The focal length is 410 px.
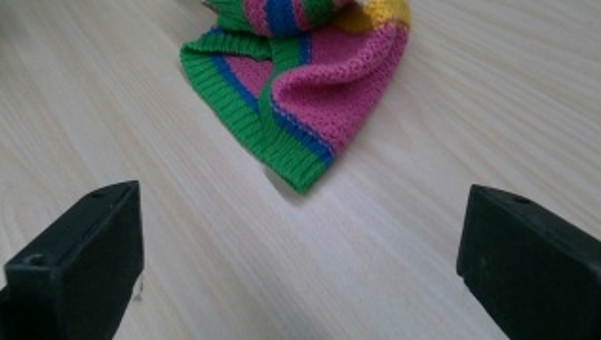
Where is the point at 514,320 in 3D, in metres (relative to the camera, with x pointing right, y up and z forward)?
(0.041, -0.029, 0.084)

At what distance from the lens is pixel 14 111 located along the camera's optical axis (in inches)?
8.55

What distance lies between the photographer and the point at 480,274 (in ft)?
0.309

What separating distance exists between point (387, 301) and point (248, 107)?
11.6 cm

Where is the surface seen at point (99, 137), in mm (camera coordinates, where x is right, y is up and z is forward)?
(-106, 17, 208)

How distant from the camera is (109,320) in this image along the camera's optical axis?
7.6cm

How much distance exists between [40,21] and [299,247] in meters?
0.234

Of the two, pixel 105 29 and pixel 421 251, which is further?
pixel 105 29

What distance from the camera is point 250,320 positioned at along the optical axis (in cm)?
16.0

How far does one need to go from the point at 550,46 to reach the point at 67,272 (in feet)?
0.898

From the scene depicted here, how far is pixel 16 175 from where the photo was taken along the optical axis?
7.63 inches

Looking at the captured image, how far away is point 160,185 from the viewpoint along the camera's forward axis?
193mm

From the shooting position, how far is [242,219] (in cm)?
18.4

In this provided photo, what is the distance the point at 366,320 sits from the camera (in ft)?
0.530

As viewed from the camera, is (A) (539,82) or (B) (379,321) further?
(A) (539,82)

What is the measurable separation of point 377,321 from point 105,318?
113 millimetres

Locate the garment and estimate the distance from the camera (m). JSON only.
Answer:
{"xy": [305, 50], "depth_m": 0.223}

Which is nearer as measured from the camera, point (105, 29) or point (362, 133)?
point (362, 133)
